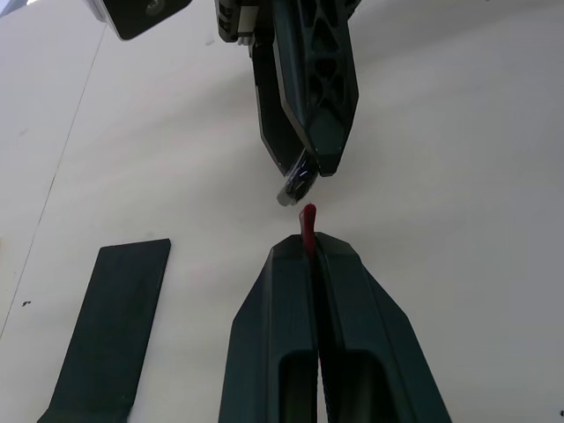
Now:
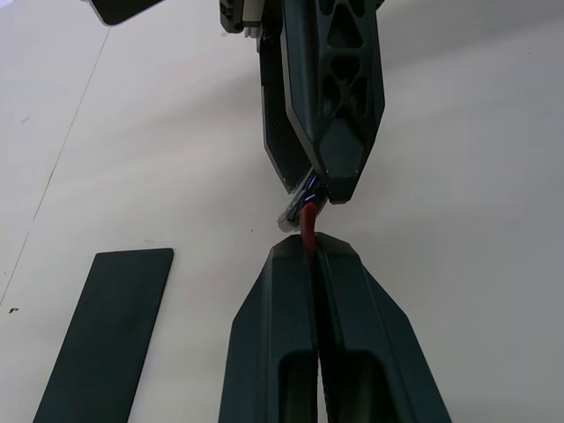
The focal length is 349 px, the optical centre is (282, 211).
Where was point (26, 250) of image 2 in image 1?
[33, 250]
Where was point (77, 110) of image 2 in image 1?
[75, 117]
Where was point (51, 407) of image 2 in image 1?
[65, 387]
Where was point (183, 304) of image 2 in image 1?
[183, 289]
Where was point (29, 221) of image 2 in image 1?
[34, 223]
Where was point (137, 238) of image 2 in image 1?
[137, 233]
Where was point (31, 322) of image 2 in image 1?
[41, 314]
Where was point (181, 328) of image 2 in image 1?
[181, 310]
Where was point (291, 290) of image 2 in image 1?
on the gripper
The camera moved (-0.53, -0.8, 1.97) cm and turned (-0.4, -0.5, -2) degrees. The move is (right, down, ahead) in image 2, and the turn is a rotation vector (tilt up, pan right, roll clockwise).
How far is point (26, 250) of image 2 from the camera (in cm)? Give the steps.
Match in image 1: (33, 250)
Lens distortion: small
Without the rotation = (33, 250) rotated by (0.4, 0.5, 2) degrees = (37, 239)
Shift in x = 37 - 26 = 11 px
Pixels from centre = 37 - 282 = -245 px
Depth = (focal length * move right - pixels from centre * move ahead) / shift = (349 * (-0.53) - (-245) * 1.97) / 11 = (-184.97 - (-482.65)) / 11 = 297.68 / 11 = 27.1 cm
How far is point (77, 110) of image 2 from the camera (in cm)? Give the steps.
Match in image 1: (75, 117)
Lens distortion: small
Without the rotation = (75, 117) rotated by (0.4, 0.5, 2) degrees = (82, 108)
Shift in x = 82 - 77 = 5 px, too small to triangulate
Estimated depth ~ 37.9 cm
